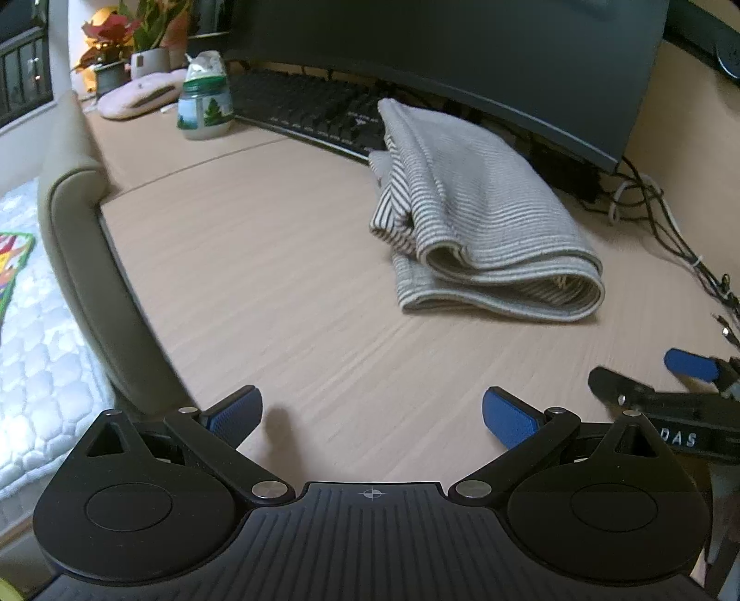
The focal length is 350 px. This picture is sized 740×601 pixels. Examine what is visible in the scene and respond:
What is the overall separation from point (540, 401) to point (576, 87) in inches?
10.81

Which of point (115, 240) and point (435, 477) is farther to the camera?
point (115, 240)

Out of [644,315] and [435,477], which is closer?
[435,477]

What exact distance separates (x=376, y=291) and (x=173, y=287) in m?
0.134

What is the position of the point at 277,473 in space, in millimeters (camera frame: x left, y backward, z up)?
(41, -137, -72)

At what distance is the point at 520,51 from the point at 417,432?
1.115 feet

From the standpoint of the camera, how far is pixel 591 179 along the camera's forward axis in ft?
1.237

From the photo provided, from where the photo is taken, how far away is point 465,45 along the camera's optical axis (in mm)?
273

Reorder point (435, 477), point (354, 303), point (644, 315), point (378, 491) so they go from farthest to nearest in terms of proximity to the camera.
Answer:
1. point (644, 315)
2. point (354, 303)
3. point (435, 477)
4. point (378, 491)

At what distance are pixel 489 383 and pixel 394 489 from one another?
137mm

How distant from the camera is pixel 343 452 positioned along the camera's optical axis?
149mm

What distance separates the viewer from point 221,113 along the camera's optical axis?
1.179 ft

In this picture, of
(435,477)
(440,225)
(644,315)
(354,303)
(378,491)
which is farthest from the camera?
(644,315)

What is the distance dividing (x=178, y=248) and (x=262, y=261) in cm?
7.0

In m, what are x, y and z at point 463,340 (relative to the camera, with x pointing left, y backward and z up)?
(-0.055, -0.203, -0.018)

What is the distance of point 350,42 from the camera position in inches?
13.78

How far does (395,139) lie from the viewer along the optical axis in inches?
8.79

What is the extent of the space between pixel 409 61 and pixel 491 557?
42.5 centimetres

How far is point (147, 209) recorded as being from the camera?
258 mm

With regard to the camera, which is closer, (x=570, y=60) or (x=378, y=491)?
(x=378, y=491)

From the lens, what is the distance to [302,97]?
395mm

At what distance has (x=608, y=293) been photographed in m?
0.261

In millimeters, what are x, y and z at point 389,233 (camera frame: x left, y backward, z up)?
(-10, -190, 42)
